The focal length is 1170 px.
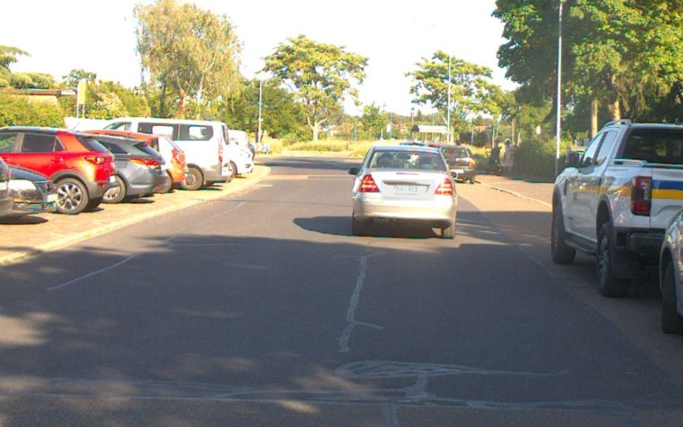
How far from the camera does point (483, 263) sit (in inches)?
607

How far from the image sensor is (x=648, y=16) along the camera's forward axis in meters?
46.8

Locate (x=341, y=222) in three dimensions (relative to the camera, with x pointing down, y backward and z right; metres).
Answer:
(0.15, -21.78, 0.01)

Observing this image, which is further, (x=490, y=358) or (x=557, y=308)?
(x=557, y=308)

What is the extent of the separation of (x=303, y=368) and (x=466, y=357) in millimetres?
1380

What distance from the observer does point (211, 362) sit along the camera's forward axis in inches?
328

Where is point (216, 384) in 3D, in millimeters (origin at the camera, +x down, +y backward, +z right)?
(1048, -7643, -804)

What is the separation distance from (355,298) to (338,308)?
26.5 inches

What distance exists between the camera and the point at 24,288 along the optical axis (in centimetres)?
1223

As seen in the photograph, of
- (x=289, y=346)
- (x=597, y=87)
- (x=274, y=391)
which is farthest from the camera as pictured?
(x=597, y=87)

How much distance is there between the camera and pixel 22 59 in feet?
215

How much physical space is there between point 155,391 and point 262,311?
3472 millimetres

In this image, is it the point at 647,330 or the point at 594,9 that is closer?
the point at 647,330

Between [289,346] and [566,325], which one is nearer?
[289,346]

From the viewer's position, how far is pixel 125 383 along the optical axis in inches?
300

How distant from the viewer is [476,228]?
70.0ft

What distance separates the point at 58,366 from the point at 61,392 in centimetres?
77

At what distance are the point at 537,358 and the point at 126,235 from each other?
1092 cm

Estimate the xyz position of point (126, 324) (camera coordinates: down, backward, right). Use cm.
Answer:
(88, -989, -178)

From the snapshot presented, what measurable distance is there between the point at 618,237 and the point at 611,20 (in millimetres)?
35496

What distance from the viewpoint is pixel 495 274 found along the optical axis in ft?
46.1

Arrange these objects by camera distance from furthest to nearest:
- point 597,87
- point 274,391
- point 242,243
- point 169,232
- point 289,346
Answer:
point 597,87 → point 169,232 → point 242,243 → point 289,346 → point 274,391

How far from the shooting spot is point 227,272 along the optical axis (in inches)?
543
